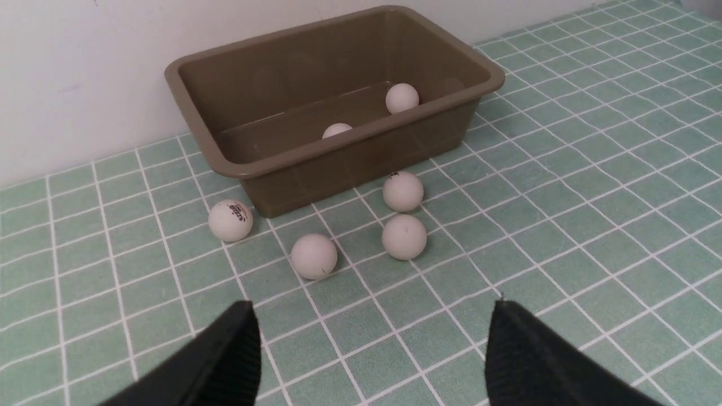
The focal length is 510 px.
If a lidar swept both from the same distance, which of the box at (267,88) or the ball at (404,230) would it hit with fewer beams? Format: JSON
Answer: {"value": "the ball"}
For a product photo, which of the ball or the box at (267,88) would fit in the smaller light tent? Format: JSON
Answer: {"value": "the ball"}
